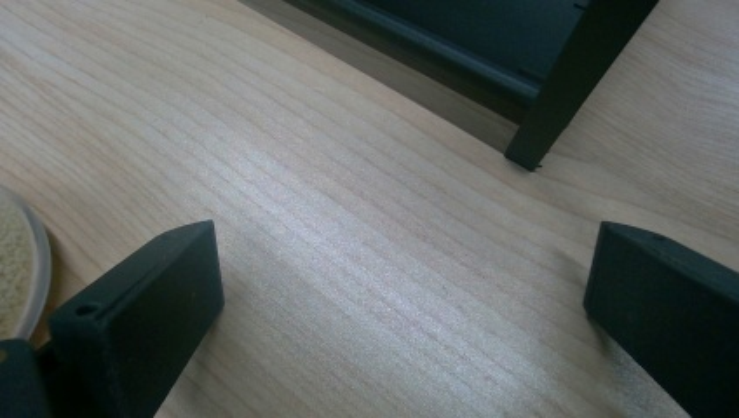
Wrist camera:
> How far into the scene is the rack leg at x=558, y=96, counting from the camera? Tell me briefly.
Depth: 109 millimetres.
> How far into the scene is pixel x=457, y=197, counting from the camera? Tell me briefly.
Depth: 129 millimetres.
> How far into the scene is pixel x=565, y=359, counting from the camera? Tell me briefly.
Depth: 105 millimetres.
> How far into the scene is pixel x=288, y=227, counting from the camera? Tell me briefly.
Depth: 125 millimetres.
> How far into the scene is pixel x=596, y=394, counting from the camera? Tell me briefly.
Depth: 101 millimetres.
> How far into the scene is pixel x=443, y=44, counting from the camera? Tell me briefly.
Depth: 139 millimetres.
